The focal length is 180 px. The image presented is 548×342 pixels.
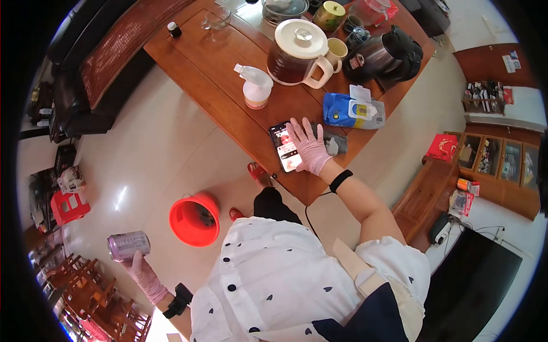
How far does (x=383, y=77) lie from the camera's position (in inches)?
18.73

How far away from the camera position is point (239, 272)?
0.745 feet

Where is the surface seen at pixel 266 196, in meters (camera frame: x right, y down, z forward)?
(-0.090, 0.113, 0.874)

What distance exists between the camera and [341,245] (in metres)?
0.240

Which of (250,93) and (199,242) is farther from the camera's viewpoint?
(199,242)

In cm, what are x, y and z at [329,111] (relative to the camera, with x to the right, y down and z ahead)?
(14.5, -19.8, 52.7)

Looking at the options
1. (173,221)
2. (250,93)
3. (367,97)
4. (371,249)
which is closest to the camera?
(371,249)

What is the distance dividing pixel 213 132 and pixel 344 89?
2.834 ft

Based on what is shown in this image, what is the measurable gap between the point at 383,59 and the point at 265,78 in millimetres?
370

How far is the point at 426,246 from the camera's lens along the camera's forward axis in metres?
1.090

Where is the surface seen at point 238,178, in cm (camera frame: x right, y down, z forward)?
(-31.6, 3.3, 119.6)

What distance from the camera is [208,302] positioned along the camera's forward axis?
0.189m

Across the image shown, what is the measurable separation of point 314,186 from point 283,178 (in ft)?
0.375

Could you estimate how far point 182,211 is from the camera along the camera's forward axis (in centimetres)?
103.2

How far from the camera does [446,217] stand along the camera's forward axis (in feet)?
3.444

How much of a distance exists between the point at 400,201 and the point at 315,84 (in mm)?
1388

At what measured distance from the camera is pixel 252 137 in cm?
55.4

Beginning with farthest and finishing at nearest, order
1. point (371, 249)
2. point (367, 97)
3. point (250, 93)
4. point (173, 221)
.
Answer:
1. point (173, 221)
2. point (367, 97)
3. point (250, 93)
4. point (371, 249)

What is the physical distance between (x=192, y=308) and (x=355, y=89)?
27.99 inches

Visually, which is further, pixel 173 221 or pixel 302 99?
pixel 173 221

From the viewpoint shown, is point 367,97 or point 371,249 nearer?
point 371,249

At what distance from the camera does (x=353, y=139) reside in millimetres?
613

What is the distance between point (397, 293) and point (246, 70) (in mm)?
452
